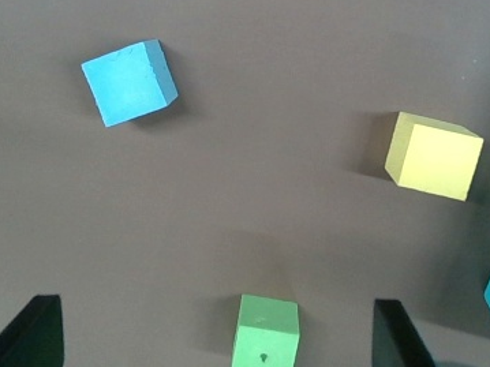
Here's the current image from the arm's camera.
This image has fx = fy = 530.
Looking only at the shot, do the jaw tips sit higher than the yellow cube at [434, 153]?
No.

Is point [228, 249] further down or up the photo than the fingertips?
Up.

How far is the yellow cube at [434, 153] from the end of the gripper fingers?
Approximately 0.343 m.

